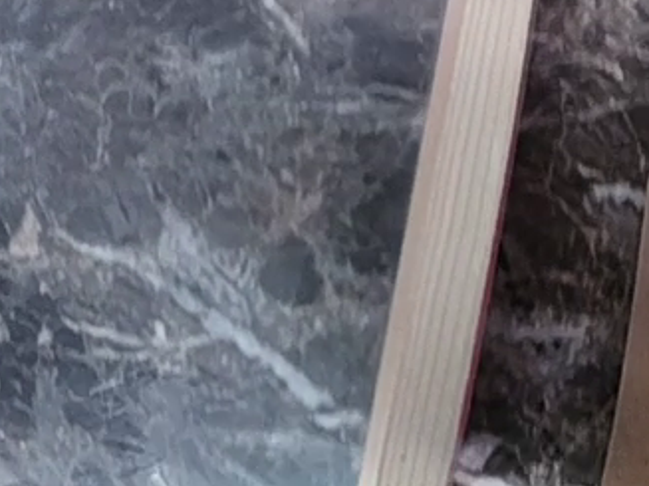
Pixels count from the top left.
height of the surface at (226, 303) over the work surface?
0 mm
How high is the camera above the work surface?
153 mm
